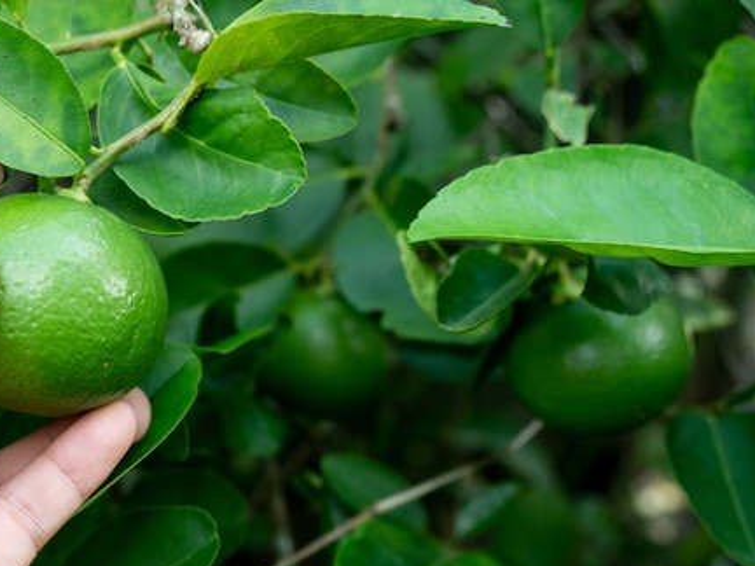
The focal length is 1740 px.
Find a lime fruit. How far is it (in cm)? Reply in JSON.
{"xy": [58, 306], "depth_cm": 37.2}
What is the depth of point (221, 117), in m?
0.395
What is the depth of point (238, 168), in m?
0.394
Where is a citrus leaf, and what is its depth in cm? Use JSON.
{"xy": [203, 152], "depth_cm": 39.8}
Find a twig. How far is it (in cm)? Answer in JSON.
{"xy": [378, 512], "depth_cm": 51.0}
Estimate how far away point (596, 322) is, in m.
0.462
